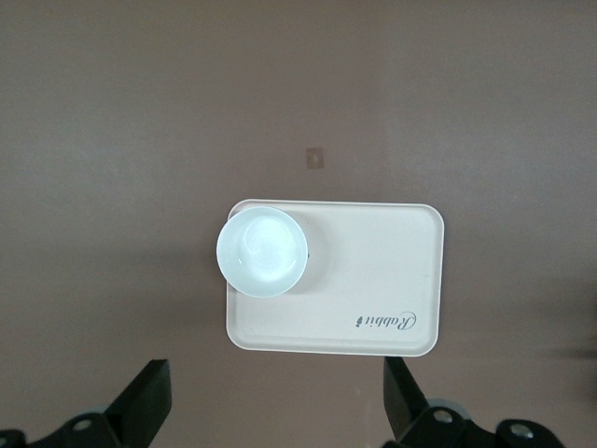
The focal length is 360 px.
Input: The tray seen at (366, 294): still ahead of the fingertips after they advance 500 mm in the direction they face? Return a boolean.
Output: False
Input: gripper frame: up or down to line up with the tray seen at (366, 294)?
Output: down
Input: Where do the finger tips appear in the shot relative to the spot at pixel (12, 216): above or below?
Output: Below
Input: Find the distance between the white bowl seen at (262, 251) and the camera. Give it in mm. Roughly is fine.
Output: 508
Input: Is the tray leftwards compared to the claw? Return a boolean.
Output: False
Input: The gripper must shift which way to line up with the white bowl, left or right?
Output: left
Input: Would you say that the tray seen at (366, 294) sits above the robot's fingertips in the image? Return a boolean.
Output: True
